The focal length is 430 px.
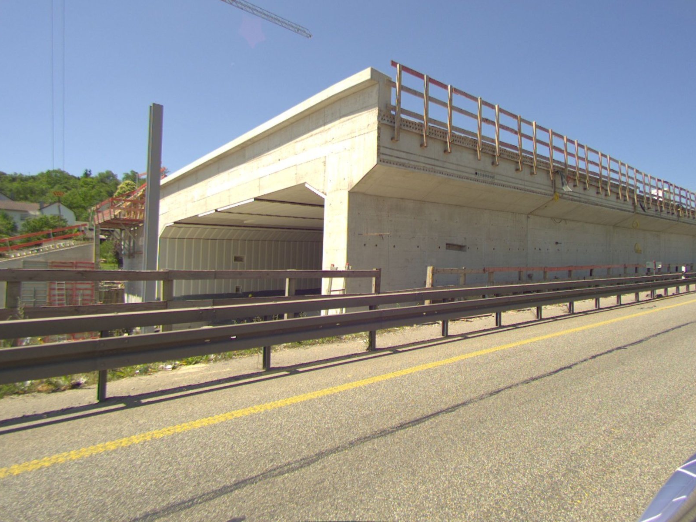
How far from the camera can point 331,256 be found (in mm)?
12461

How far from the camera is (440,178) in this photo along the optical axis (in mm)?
13068

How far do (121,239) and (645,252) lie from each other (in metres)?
36.1

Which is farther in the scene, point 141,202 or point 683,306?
point 141,202

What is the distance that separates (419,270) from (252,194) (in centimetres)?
690

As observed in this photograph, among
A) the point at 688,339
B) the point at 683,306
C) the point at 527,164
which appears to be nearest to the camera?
the point at 688,339

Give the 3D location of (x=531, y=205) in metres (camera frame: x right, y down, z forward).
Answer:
(7.53, -2.20, 17.82)

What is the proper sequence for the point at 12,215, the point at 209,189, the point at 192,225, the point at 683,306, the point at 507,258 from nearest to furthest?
the point at 683,306 < the point at 507,258 < the point at 209,189 < the point at 192,225 < the point at 12,215

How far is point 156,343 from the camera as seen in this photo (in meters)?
19.4

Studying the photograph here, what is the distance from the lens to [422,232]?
46.1ft

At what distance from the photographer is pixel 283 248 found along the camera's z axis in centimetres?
3027

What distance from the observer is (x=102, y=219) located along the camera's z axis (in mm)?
26730

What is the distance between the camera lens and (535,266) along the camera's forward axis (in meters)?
18.9

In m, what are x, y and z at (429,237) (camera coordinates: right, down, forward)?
(2.71, -0.74, 14.32)

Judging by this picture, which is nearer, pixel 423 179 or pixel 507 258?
pixel 423 179

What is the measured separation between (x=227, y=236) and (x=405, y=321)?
22.1 m

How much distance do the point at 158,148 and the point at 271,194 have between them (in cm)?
661

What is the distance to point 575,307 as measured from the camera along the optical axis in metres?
13.6

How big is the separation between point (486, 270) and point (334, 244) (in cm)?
499

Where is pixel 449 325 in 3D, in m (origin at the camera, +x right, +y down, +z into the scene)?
(2.02, 1.24, 8.64)

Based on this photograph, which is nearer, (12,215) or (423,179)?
(423,179)

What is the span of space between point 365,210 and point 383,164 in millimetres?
1542

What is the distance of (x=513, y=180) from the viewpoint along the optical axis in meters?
15.6
